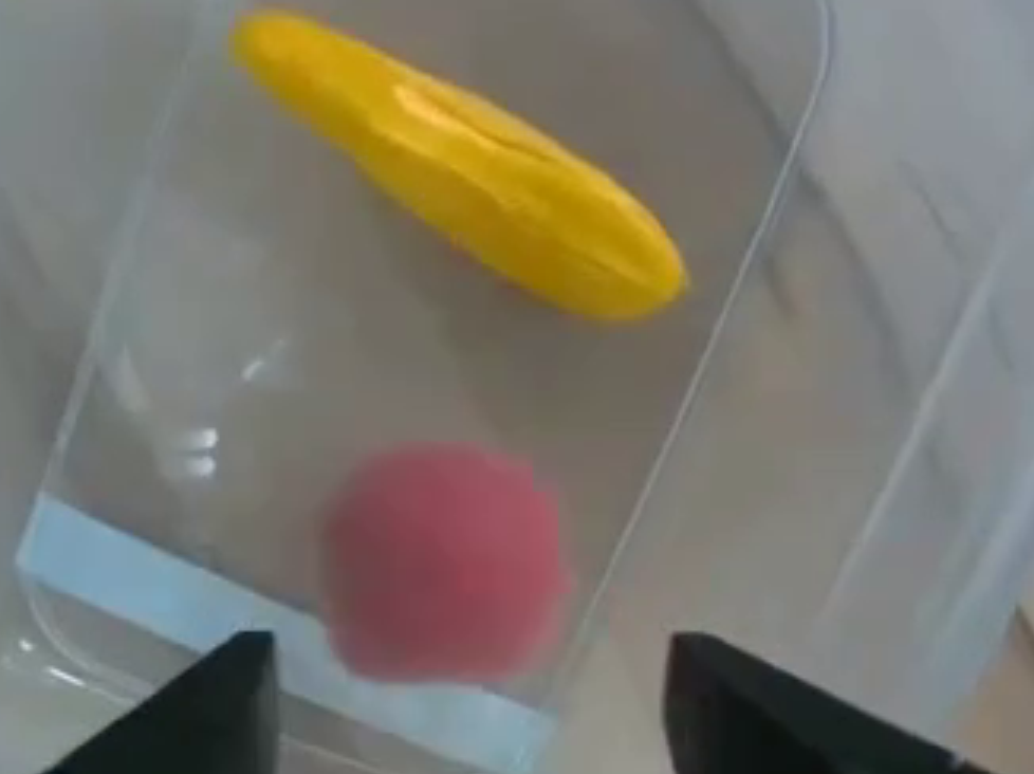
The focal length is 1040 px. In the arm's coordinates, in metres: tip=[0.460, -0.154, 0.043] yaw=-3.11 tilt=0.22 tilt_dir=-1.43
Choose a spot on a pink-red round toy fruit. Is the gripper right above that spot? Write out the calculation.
Pink-red round toy fruit: pixel (445, 572)
Going straight down, the gripper lands at: (480, 581)
Error right in the picture ≈ -0.005 m
Error up in the picture ≈ 0.001 m
Picture right, in the arm's axes = (cos(yaw), sin(yaw)) = (cos(-3.11), sin(-3.11)) = (-1.000, -0.032)
Picture up, in the arm's axes = (-sin(yaw), cos(yaw)) = (0.032, -1.000)
Move = error right × picture right + error up × picture up = -0.005 × (-1.000, -0.032) + 0.001 × (0.032, -1.000) = (0.005, -0.001) m
New position = tip + move = (0.460, -0.154) + (0.005, -0.001) = (0.465, -0.155) m
Distance to move = √(0.005² + (-0.001)²) = 0.005 m
Lined up (within 0.02 m)? 0.005 < 0.02, so yes
